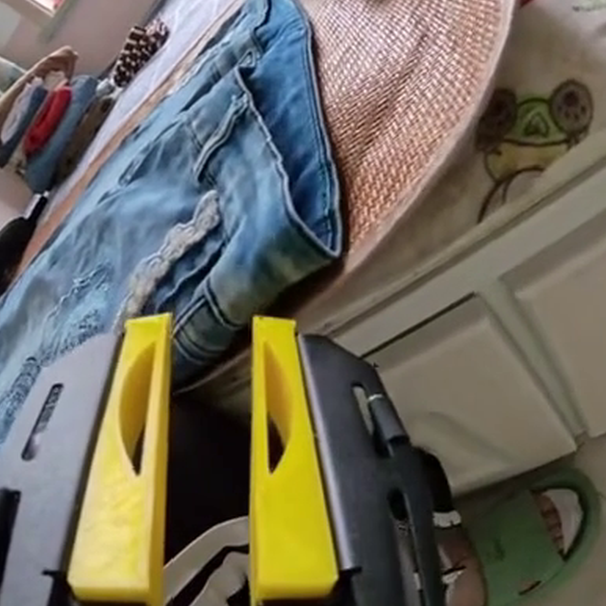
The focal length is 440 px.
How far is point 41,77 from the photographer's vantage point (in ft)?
4.67

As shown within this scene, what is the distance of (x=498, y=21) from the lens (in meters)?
0.21

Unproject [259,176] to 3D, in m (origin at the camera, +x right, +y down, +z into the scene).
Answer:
(-0.031, -0.096, 0.328)

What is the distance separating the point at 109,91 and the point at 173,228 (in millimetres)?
1565

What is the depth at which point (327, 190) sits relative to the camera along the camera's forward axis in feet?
0.93

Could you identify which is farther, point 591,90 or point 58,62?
point 58,62

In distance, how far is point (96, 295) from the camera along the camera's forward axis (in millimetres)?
507

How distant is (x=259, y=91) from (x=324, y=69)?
66 mm

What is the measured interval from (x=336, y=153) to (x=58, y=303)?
49.2 cm

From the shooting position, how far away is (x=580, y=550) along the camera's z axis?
717 millimetres

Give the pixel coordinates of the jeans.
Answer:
(160,226)

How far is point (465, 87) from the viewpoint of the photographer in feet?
0.72

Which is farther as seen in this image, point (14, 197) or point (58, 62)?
point (14, 197)

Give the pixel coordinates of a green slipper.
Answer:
[523, 536]

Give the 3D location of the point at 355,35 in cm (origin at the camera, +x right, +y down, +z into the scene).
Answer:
(5.6, -24.7, 37.5)

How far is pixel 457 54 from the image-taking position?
0.791ft

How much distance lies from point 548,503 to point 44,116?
1953mm

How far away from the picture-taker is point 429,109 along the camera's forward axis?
24.7 cm

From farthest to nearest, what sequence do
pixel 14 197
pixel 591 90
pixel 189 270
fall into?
1. pixel 14 197
2. pixel 189 270
3. pixel 591 90
